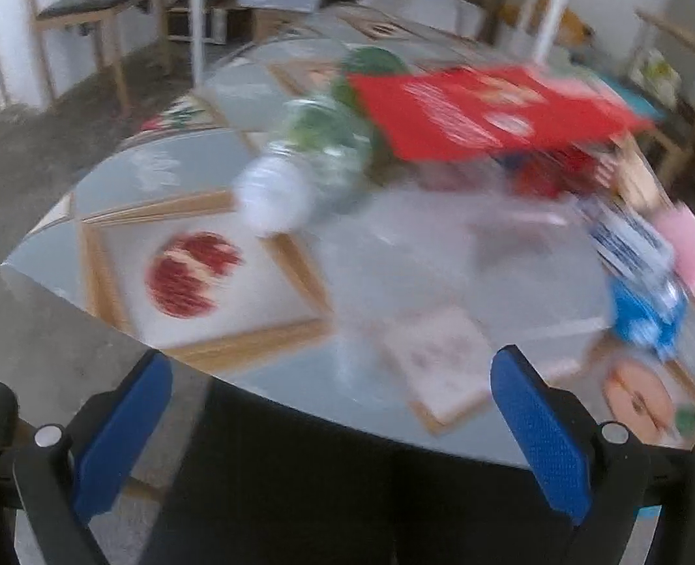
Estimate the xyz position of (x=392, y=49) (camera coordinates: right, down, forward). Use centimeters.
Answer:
(6.9, -34.2, 52.0)

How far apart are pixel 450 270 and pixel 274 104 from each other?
23.1 centimetres

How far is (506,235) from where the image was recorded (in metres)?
0.284

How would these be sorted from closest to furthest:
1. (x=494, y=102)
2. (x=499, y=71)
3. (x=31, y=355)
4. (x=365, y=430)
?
1. (x=365, y=430)
2. (x=494, y=102)
3. (x=499, y=71)
4. (x=31, y=355)

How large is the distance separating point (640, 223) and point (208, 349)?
0.339 m

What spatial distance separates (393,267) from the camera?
0.808ft

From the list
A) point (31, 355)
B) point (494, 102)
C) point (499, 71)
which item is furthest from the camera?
point (31, 355)

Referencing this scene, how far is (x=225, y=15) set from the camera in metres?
1.469

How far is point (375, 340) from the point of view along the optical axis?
0.694ft

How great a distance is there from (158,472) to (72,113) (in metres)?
1.292

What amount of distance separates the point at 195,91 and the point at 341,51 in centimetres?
22.5

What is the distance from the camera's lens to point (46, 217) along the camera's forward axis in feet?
0.723

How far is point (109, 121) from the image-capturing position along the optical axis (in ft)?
3.657

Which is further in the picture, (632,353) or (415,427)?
(632,353)

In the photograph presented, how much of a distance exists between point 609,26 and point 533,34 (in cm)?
70.0

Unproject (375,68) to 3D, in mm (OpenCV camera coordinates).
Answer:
(24, -170, 288)

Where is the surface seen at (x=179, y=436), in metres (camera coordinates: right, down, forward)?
(-0.280, 0.267, 0.604)

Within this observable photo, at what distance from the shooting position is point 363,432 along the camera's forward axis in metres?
0.181

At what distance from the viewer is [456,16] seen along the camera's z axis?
1307mm

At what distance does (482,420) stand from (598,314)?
133mm

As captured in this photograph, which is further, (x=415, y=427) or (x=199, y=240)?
(x=199, y=240)

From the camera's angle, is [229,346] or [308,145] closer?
[229,346]

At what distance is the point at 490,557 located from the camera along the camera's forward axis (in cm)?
18.1
